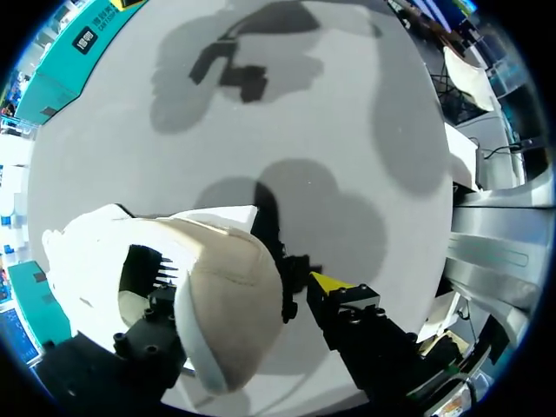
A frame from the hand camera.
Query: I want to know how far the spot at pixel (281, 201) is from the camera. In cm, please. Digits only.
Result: 15.2
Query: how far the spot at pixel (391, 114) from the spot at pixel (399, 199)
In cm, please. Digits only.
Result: 9.4
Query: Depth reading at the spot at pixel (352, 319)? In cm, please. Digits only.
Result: 6.6
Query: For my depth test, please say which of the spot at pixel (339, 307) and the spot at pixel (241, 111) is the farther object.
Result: spot at pixel (241, 111)
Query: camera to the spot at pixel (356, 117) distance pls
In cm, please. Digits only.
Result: 15.1
